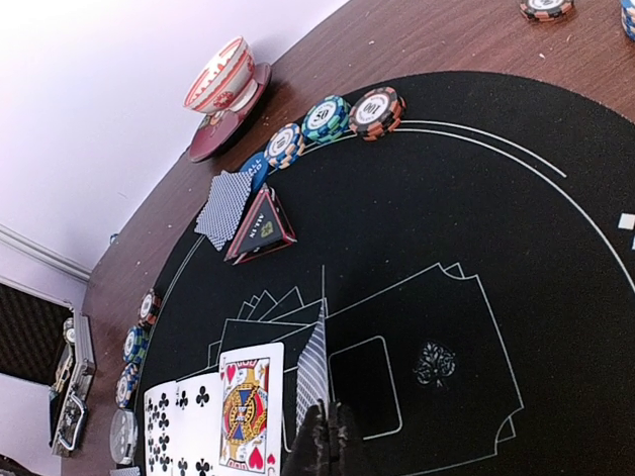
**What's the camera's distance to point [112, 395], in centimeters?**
34.0cm.

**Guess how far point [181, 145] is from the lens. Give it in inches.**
21.3in from the camera.

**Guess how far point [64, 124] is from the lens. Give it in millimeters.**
Depth: 459mm.

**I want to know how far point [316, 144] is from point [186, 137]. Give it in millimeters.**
Looks like 363mm.

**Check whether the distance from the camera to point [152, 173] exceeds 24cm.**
yes

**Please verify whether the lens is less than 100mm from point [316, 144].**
no

